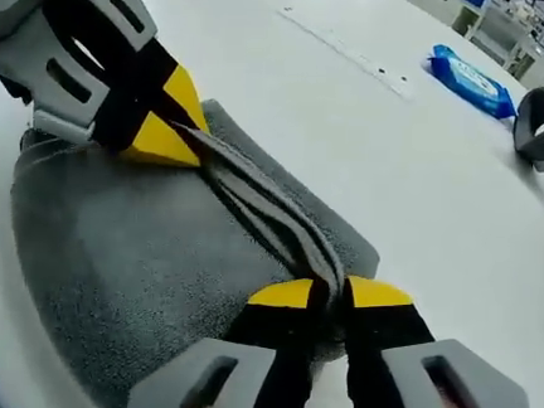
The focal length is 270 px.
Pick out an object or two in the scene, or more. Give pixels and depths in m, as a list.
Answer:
- towel [132, 258]: 0.122 m

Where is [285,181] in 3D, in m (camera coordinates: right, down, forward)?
(0.008, -0.013, 0.159)

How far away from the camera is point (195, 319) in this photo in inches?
4.47

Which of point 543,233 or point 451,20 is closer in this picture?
point 543,233

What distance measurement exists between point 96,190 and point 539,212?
1.476 ft

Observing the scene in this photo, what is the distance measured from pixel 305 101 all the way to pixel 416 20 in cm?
54.3

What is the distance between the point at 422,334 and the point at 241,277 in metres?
0.084

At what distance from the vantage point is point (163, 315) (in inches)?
4.41

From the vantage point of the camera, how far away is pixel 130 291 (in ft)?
0.375

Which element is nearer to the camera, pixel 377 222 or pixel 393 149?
pixel 377 222

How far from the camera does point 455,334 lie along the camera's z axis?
141 millimetres

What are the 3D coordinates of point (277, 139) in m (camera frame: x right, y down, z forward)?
(0.004, -0.051, 0.207)

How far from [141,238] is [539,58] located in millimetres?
2632

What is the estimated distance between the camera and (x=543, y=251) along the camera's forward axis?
0.602ft

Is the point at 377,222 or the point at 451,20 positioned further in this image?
the point at 451,20

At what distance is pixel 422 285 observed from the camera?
0.524 feet

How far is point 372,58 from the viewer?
0.305 m

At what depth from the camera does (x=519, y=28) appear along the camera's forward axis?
1.076 metres
